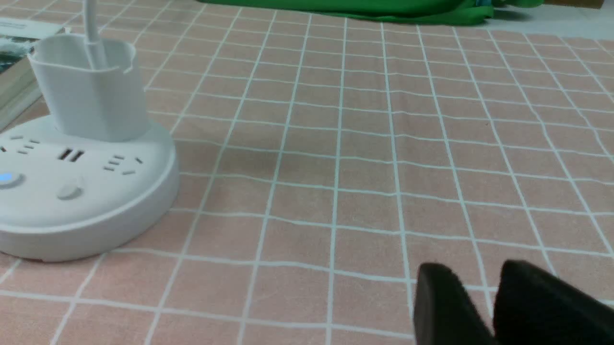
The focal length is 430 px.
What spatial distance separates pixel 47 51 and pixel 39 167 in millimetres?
76

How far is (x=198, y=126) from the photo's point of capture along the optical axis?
1.241 feet

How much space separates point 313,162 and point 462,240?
0.128 m

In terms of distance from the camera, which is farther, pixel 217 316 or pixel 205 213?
pixel 205 213

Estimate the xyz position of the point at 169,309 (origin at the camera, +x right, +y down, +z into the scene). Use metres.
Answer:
(-0.077, 0.074, 0.243)

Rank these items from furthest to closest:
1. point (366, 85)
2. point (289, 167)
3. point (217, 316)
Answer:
point (366, 85)
point (289, 167)
point (217, 316)

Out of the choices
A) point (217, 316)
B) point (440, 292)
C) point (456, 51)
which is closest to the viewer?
point (440, 292)

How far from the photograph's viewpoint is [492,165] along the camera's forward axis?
1.209ft

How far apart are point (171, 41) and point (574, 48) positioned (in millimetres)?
515

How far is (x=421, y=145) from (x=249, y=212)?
0.170 meters

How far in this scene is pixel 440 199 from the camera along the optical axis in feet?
1.086

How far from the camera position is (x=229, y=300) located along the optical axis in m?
0.250

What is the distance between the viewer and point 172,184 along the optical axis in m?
0.295

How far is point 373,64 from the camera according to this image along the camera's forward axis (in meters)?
0.498

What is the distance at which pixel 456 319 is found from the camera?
88 mm

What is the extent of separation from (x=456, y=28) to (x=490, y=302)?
1.446ft

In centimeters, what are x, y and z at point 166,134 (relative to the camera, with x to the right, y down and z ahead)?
(-10.2, -3.1, 31.6)

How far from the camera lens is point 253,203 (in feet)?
1.023

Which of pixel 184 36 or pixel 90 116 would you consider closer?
pixel 90 116

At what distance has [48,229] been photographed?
9.68 inches

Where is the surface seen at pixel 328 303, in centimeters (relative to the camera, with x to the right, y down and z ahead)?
(1.3, 7.4, 25.5)

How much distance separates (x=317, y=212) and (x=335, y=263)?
0.149 feet
